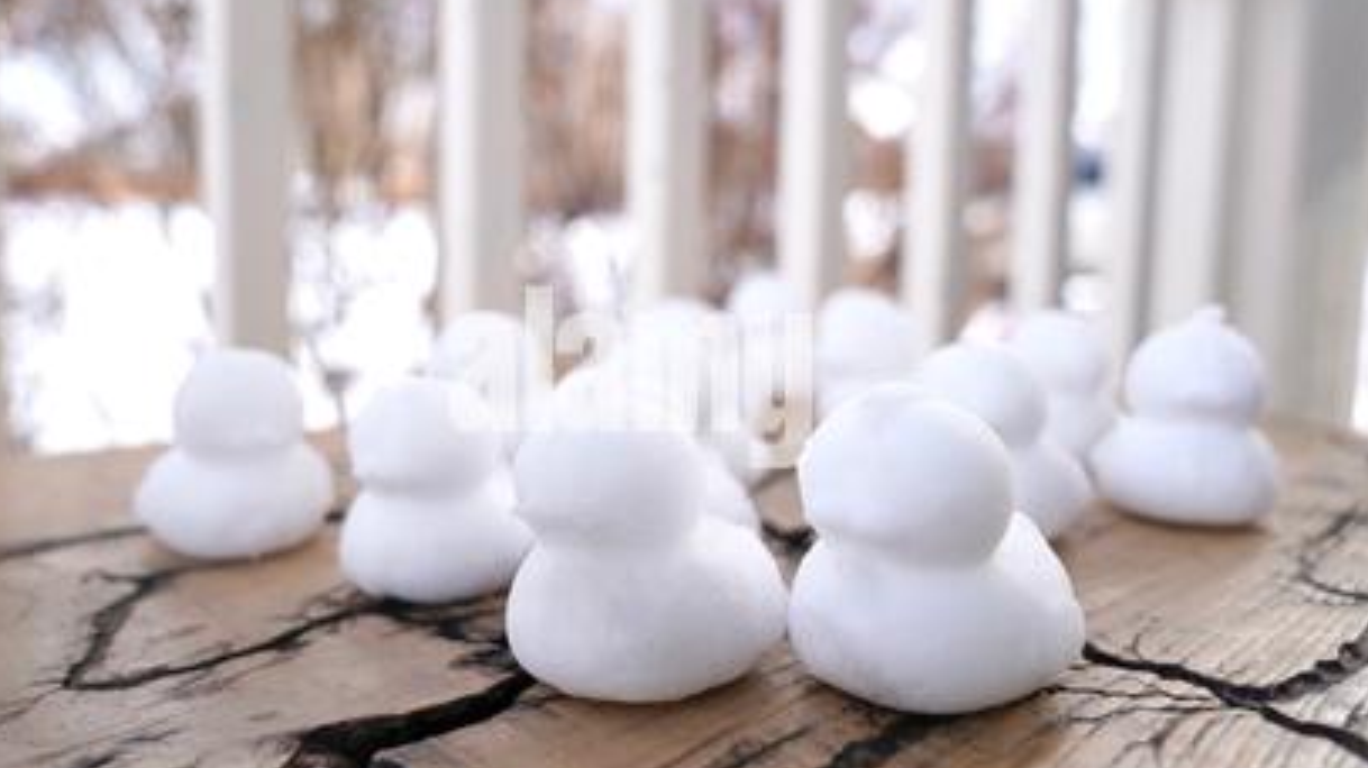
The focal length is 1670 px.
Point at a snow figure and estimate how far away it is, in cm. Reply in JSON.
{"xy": [924, 564], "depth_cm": 34.1}
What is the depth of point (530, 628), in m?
0.352
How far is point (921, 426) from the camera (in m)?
0.337
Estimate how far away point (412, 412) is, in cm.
41.3
